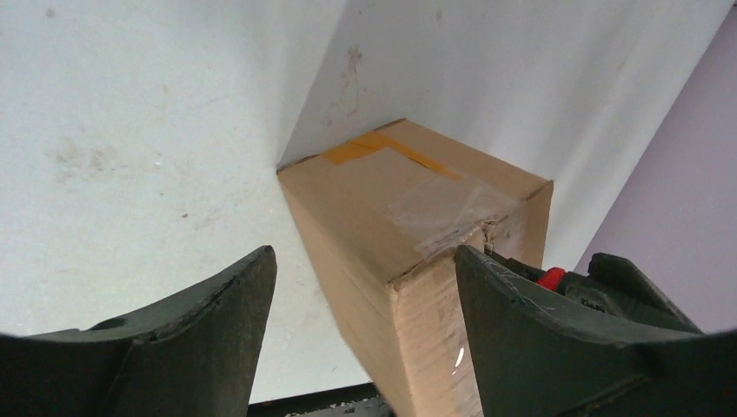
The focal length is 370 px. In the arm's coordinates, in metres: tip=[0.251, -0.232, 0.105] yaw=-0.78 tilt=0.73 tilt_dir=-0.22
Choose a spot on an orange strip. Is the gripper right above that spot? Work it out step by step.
Orange strip: pixel (372, 142)
Going straight down, the gripper lands at: (263, 172)
Offset right in the picture ≈ 0.067 m
Offset up in the picture ≈ 0.008 m
Picture right, in the arm's axes = (cos(yaw), sin(yaw)) = (cos(-0.78), sin(-0.78)) = (0.711, -0.703)
Picture up, in the arm's axes = (-sin(yaw), cos(yaw)) = (0.703, 0.711)
Move = offset right · picture right + offset up · picture up = 0.067 · (0.711, -0.703) + 0.008 · (0.703, 0.711) = (0.053, -0.041) m
Target = tip + move = (0.251, -0.232) + (0.053, -0.041) = (0.304, -0.273) m
Distance to move = √(0.053² + (-0.041)²) = 0.067 m
Lined up (within 0.02 m)? 0.067 ≥ 0.02, so no
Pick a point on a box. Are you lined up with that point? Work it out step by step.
Box: pixel (400, 195)
Going straight down, the gripper lands at: (263, 172)
Offset right in the picture ≈ 0.040 m
Offset up in the picture ≈ 0.003 m
Picture right, in the arm's axes = (cos(yaw), sin(yaw)) = (cos(-0.78), sin(-0.78)) = (0.711, -0.703)
Picture up, in the arm's axes = (-sin(yaw), cos(yaw)) = (0.703, 0.711)
Move = offset right · picture right + offset up · picture up = 0.040 · (0.711, -0.703) + 0.003 · (0.703, 0.711) = (0.031, -0.026) m
Target = tip + move = (0.251, -0.232) + (0.031, -0.026) = (0.282, -0.258) m
Distance to move = √(0.031² + (-0.026)²) = 0.040 m
Lined up (within 0.02 m)? 0.040 ≥ 0.02, so no
